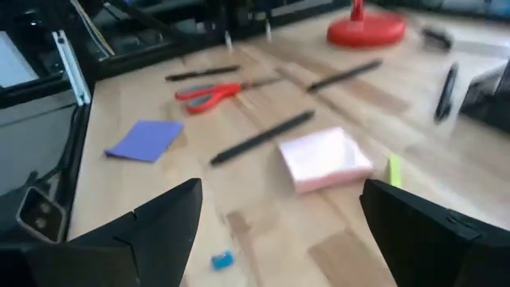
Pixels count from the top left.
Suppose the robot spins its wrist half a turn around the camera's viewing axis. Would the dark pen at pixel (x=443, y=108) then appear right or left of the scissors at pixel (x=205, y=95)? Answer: Left.
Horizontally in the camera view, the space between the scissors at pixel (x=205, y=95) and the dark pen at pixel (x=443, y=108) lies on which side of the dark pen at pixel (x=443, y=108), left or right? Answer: Left.
